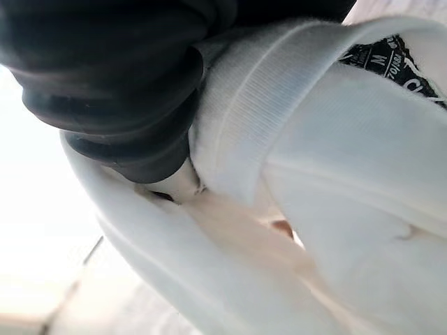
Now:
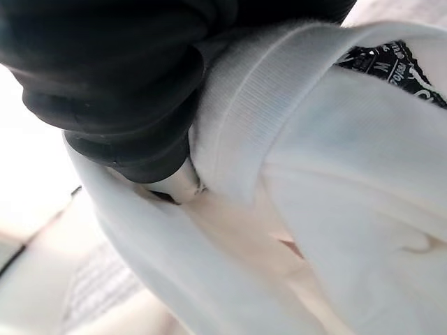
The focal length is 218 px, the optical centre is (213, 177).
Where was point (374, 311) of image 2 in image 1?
out of view
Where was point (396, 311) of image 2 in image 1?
out of view
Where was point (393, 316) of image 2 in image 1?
out of view
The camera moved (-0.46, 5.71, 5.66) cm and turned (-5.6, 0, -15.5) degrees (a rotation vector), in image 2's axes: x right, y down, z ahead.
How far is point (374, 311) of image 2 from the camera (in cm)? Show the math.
Match in image 1: out of view, so can't triangulate
Depth by eye ~ 10.5 cm
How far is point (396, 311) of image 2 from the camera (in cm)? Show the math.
Match in image 1: out of view, so can't triangulate
Depth by eye ~ 10.4 cm
